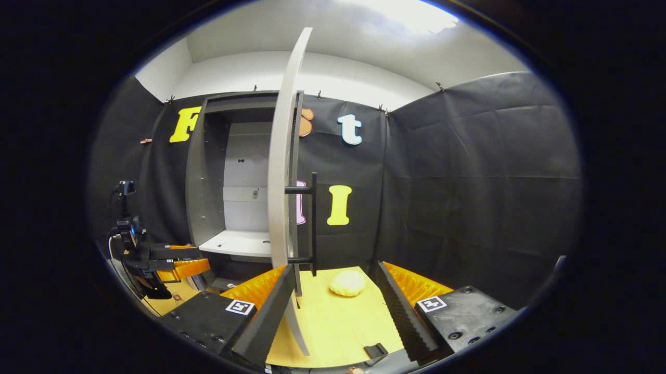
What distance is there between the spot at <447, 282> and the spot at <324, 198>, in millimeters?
927
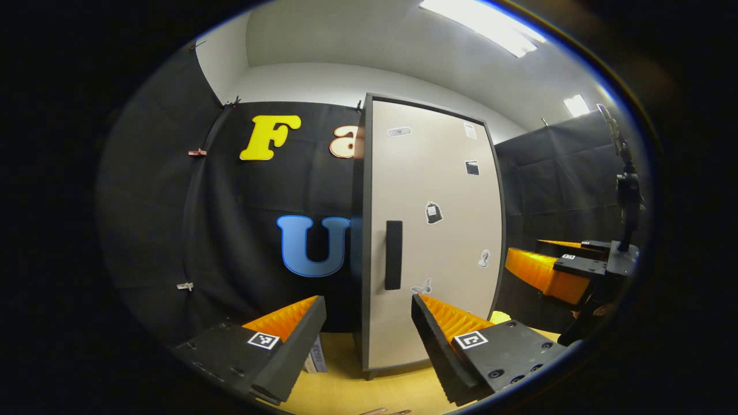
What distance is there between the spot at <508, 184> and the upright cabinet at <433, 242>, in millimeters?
1129
